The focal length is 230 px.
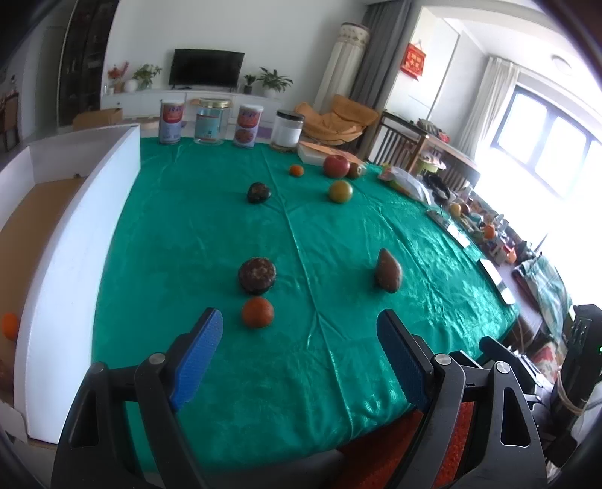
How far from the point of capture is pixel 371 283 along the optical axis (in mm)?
323

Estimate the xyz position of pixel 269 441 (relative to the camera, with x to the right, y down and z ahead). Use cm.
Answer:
(-2.4, 16.1, 14.4)

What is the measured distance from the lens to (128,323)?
0.179m

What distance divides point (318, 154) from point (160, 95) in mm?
2582

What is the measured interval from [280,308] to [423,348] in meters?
0.189

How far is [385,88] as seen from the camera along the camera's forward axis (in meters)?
2.020

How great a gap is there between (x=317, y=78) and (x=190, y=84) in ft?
5.275

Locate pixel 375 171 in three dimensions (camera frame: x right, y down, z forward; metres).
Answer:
(0.270, -0.270, 0.749)

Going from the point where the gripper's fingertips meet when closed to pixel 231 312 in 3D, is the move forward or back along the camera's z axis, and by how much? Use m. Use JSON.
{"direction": "forward", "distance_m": 0.100}

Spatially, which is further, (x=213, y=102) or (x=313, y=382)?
(x=213, y=102)

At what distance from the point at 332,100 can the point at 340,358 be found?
2912mm

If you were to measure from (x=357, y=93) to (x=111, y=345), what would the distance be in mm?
3019

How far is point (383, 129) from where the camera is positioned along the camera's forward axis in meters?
2.183

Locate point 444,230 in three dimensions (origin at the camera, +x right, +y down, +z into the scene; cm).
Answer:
(41.7, -5.4, 56.3)

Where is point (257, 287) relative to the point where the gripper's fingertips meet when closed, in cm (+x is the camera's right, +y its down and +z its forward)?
(-4.3, 0.7, 11.6)

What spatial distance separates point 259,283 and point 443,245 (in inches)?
18.70

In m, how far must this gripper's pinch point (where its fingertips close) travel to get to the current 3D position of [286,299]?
0.135

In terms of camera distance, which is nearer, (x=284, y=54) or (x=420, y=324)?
(x=420, y=324)

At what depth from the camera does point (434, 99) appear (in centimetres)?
214.5

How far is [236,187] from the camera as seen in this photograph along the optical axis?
41.6cm

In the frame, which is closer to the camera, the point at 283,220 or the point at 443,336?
the point at 443,336

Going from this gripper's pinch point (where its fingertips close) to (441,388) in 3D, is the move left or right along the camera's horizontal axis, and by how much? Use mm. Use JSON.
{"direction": "right", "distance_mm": 47}

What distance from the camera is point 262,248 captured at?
315mm

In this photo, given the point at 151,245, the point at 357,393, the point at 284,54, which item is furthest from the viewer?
the point at 284,54

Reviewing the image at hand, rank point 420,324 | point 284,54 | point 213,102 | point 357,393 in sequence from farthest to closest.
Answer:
point 284,54, point 213,102, point 420,324, point 357,393

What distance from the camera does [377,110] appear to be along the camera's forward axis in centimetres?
219.4

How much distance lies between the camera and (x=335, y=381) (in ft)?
0.660
